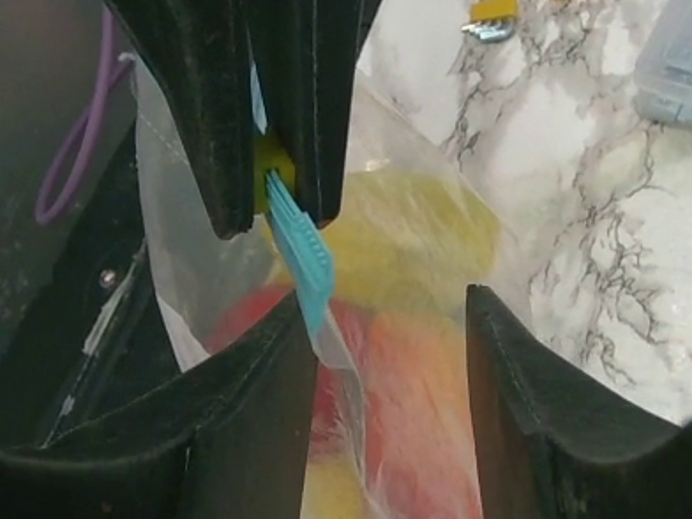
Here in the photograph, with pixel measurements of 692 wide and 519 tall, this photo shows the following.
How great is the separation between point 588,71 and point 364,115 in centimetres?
15.1

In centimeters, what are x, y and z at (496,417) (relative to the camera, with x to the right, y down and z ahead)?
(2.0, 2.0, 8.9)

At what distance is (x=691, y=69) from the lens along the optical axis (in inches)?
14.51

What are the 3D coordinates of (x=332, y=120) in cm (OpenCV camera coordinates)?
(-0.2, -2.1, 10.5)

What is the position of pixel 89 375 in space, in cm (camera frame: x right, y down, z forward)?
(-15.2, 6.8, 43.4)

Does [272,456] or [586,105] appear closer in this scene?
[272,456]

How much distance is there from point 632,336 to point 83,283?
0.340 metres

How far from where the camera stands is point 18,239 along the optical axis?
1.656ft

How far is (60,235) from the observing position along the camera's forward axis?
0.495m

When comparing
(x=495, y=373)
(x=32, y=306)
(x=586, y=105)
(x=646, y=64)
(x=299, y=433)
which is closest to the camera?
(x=495, y=373)

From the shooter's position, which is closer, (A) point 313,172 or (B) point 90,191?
(A) point 313,172

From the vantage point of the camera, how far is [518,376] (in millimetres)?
92

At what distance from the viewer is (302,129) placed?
0.347 feet

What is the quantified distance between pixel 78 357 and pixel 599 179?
0.331m

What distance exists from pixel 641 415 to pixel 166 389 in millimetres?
60

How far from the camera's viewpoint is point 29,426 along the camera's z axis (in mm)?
428

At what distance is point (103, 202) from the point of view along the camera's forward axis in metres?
0.498

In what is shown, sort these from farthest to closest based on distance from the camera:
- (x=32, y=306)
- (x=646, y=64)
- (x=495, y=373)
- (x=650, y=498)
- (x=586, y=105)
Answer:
(x=32, y=306) > (x=586, y=105) > (x=646, y=64) > (x=495, y=373) > (x=650, y=498)

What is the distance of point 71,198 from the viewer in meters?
0.508

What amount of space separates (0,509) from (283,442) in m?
0.069

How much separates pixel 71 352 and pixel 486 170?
0.910ft

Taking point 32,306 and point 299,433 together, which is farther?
point 32,306

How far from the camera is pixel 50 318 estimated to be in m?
0.462
